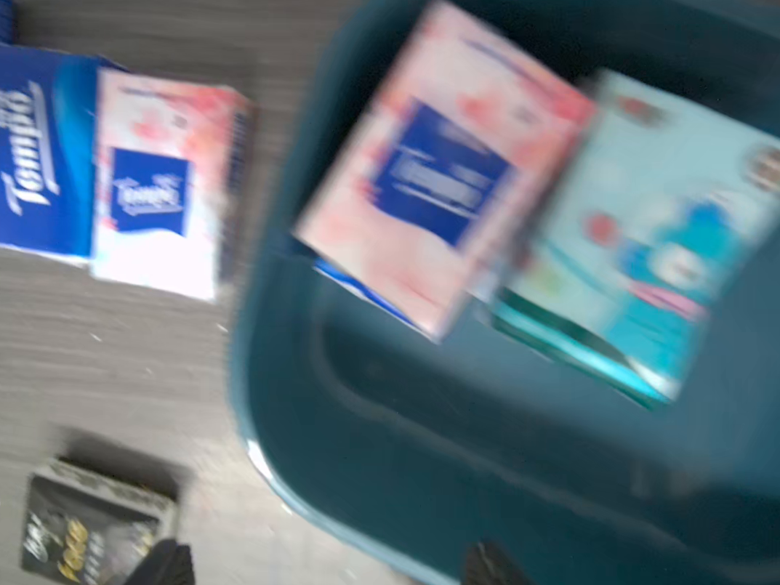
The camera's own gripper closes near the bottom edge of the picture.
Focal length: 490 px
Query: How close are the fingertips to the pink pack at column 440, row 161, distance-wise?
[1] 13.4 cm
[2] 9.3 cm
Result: 2
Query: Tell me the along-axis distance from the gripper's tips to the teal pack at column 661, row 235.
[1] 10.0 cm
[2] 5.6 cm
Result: 2
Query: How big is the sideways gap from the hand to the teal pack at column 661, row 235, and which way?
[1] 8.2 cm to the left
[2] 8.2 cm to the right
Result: 2
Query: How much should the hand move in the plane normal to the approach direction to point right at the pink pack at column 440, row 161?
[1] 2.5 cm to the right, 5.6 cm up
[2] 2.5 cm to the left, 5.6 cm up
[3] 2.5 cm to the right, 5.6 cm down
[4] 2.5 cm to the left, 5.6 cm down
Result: 1
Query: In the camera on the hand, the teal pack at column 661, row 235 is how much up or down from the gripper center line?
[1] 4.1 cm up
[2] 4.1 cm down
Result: 1
